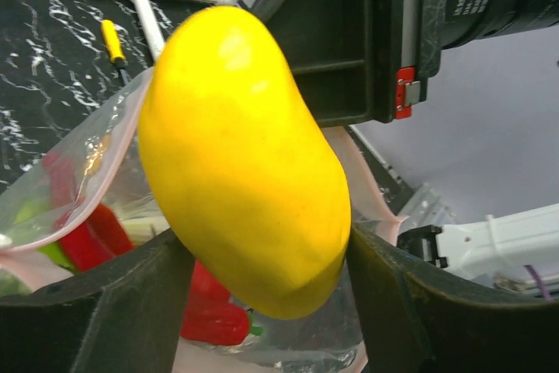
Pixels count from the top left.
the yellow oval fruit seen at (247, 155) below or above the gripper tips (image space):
above
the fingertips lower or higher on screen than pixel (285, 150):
lower
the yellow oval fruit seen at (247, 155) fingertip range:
7 centimeters
